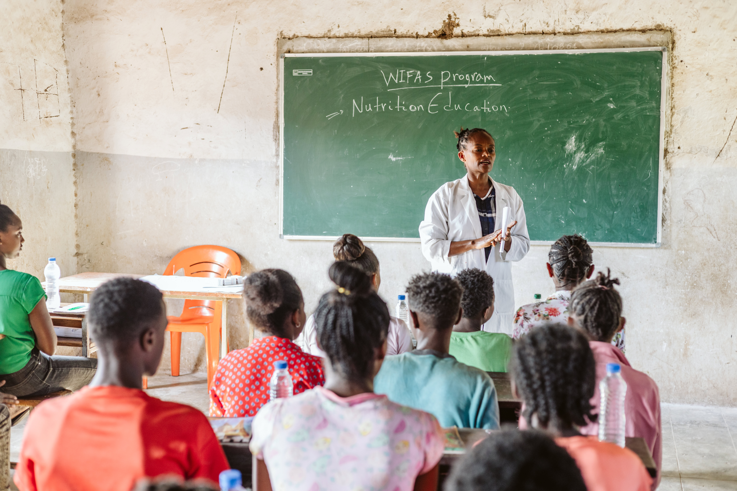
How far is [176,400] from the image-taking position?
155 inches

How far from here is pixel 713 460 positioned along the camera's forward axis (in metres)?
3.06

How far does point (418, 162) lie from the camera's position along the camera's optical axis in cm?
409

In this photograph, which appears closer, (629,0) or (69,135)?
(629,0)

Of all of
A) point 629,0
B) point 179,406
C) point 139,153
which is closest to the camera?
point 179,406

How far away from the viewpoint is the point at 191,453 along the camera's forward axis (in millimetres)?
1145

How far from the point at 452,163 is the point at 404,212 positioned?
471 mm

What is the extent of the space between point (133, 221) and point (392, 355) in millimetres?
3114

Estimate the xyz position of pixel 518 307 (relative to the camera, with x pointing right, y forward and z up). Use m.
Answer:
(1.03, 4.10, -0.43)

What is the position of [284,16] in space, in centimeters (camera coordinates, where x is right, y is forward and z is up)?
(-58, 414, 159)

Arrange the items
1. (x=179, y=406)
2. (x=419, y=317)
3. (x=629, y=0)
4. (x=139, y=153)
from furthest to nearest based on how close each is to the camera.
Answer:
(x=139, y=153)
(x=629, y=0)
(x=419, y=317)
(x=179, y=406)

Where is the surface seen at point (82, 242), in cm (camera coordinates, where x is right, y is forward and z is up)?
(-219, 456, 2)

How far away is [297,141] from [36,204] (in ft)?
6.13

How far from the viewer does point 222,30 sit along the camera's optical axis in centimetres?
423

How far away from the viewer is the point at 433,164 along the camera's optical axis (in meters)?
4.07

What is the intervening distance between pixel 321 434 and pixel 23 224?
368 cm

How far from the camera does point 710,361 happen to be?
3.85 m

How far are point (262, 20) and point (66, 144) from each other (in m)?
1.73

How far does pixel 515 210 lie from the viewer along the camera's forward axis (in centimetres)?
335

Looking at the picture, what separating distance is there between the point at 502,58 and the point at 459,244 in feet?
4.71

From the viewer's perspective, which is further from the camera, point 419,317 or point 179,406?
point 419,317

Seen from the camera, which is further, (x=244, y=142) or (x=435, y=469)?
(x=244, y=142)

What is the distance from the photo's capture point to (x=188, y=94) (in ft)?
14.2
